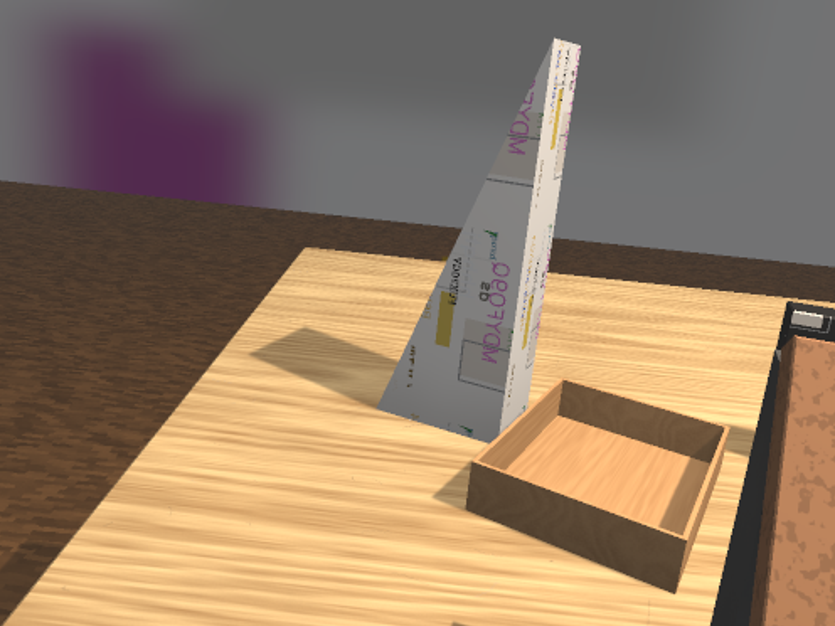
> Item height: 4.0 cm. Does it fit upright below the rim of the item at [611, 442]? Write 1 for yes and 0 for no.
0
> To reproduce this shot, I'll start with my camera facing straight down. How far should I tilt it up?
71°
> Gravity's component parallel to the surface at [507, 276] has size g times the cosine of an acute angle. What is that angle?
0°
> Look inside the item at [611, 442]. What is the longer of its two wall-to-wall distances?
11.4 cm
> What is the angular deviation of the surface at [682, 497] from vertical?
90°
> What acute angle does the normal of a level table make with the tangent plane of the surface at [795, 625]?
32°
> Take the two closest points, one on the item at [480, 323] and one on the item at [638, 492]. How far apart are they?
1.2 cm
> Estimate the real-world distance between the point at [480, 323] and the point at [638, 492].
10.8 cm
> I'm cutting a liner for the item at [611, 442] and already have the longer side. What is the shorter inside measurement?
8.6 cm
